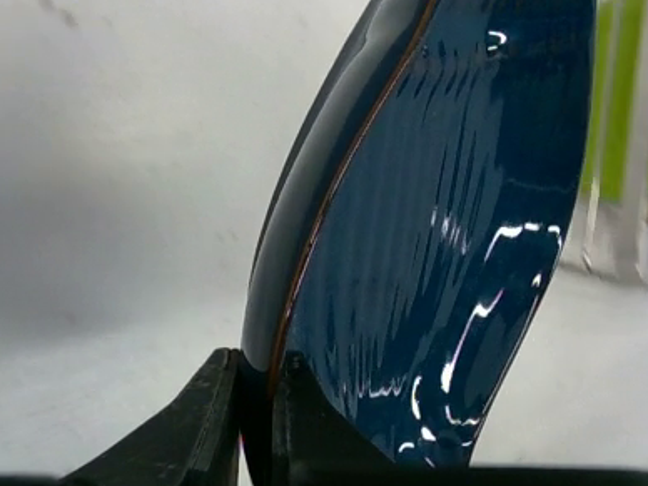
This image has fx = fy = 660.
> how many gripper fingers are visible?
two
> Which one's nearer, point (181,443) or the blue plate at (446,184)?
point (181,443)
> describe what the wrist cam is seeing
Black gripper fingers are holding the edge of a glossy dark blue dish over a whitish surface, with something green and clear at the upper right.
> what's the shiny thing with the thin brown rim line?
It looks like a glazed ceramic plate or shallow dish.
> depth of point (40,79)
[inches]
11.0 in
> Of point (122,448) and point (101,359), which lies nearer to the camera?
point (122,448)
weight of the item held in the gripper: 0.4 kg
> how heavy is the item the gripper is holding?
0.4 kg
> Point (176,298) is how far from the camera? [inches]
12.7 in
